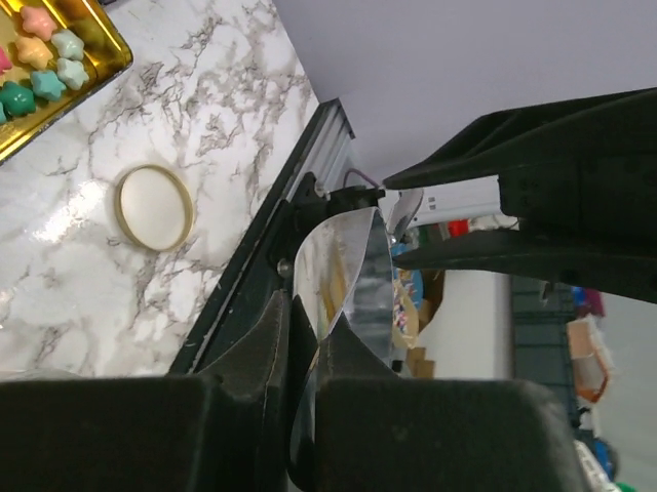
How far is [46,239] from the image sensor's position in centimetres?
30.8

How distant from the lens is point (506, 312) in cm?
264.4

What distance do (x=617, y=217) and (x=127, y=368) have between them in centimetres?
37.9

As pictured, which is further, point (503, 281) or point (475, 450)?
point (503, 281)

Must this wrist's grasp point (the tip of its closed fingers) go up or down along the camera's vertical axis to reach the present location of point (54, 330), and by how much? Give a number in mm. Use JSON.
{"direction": "down", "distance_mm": 43}

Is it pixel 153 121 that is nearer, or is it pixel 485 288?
pixel 153 121

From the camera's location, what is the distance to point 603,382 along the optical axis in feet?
7.785

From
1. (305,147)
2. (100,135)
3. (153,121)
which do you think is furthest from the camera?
(305,147)

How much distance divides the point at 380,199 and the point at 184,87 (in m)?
0.271

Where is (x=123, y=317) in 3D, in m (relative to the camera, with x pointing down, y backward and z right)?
(0.060, -0.360, -0.187)

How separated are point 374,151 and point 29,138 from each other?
68.7cm

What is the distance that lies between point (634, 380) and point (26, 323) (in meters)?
3.118

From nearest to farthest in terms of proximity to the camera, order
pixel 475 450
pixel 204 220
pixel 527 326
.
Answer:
pixel 475 450, pixel 204 220, pixel 527 326

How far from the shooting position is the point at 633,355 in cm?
254.0

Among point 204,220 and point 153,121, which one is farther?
point 204,220

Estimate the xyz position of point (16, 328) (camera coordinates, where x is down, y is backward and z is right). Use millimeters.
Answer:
(56, -285, -226)

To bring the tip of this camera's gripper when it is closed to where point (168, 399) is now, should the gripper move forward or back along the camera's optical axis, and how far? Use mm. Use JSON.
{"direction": "back", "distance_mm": 117}

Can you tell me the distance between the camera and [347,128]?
83.9 centimetres

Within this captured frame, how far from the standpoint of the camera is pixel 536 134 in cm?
16.9

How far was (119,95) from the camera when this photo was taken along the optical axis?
0.376m

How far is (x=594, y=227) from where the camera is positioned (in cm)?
18.7

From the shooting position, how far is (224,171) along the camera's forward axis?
1.628ft

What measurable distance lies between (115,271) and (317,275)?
0.978 feet

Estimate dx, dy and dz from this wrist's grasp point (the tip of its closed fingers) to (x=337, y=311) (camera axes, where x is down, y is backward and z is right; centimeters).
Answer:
(-0.2, 3.7, 0.8)

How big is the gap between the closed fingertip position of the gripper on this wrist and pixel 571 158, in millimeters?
122

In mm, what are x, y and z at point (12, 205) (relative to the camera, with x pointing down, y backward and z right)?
(-33, -290, -233)

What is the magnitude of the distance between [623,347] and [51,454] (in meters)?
3.233
